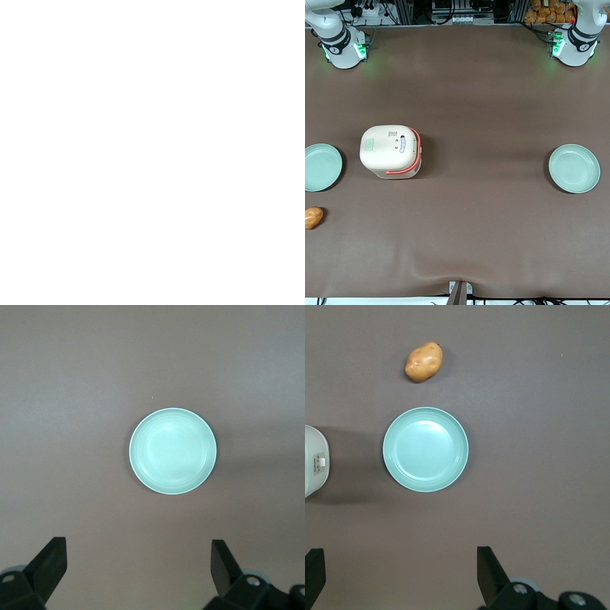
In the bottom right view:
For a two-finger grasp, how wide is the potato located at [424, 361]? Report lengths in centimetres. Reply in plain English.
The true width of the potato located at [424, 361] is 8.9 cm.
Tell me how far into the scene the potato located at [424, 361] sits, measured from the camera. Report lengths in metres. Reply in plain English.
Along the camera's viewing axis, the potato located at [424, 361] is 0.544 m out.
